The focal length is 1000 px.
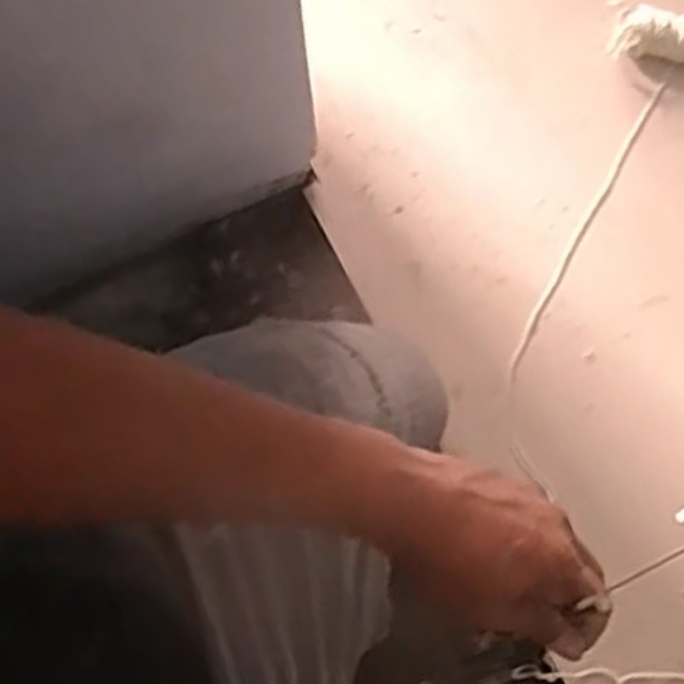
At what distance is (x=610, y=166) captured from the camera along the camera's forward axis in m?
0.75

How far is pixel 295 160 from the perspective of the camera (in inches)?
28.17

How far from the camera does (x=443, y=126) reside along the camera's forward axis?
77.0 cm

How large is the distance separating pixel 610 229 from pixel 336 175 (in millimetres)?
209

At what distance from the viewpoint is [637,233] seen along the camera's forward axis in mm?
737

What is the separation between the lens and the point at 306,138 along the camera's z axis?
0.69 m

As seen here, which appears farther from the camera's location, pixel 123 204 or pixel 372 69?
pixel 372 69

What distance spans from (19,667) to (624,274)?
19.52 inches

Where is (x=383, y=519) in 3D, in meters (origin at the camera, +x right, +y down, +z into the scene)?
(0.019, 0.081, 0.457)

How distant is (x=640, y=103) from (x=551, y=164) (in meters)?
0.09

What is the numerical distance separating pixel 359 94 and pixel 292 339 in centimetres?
25.7

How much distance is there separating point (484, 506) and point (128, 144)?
316 millimetres

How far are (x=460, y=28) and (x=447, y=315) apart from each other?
0.25 metres

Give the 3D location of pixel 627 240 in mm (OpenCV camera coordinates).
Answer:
(212, -75, 735)

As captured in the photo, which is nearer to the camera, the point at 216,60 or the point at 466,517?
the point at 466,517

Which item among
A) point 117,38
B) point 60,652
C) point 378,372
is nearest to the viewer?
point 60,652

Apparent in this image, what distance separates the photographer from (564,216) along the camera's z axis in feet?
2.44

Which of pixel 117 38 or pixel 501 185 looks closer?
pixel 117 38

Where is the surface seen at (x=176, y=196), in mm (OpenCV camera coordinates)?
(-115, -101, 696)

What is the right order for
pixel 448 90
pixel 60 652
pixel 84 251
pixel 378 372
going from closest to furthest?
1. pixel 60 652
2. pixel 378 372
3. pixel 84 251
4. pixel 448 90

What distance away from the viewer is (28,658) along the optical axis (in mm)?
422

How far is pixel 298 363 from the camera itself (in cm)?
59.8

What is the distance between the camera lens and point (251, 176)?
71.3cm
